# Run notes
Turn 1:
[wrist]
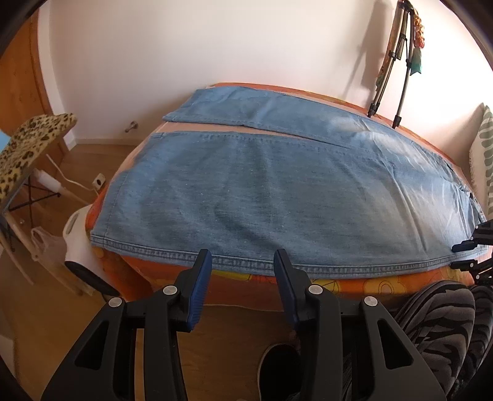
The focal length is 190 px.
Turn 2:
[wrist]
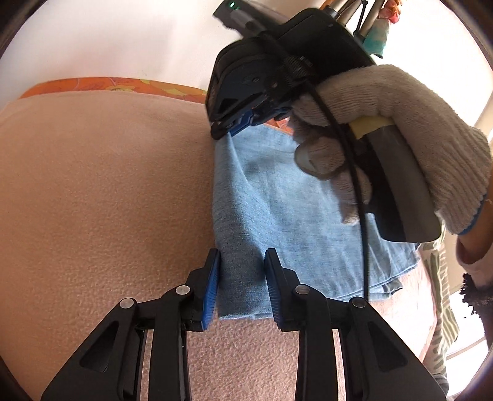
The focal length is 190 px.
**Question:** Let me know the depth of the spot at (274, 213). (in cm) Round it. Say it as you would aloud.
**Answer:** seventeen centimetres

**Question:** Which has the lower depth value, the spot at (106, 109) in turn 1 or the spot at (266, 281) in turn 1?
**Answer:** the spot at (266, 281) in turn 1

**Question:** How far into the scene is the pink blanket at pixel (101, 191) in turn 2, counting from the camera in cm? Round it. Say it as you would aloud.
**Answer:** twelve centimetres

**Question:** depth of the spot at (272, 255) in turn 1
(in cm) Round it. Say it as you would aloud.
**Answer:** seventeen centimetres

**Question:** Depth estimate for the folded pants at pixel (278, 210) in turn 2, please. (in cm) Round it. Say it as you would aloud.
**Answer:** seventeen centimetres

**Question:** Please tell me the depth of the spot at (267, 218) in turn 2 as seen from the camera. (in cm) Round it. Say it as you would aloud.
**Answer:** sixteen centimetres

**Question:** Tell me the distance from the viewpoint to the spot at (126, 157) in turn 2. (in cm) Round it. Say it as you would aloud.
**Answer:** fourteen centimetres

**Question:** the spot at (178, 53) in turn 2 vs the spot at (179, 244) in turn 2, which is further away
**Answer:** the spot at (178, 53) in turn 2

